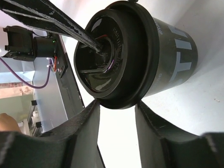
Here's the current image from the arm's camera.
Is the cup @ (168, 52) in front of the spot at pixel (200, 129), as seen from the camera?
Yes.
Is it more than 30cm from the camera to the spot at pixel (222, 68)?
No.
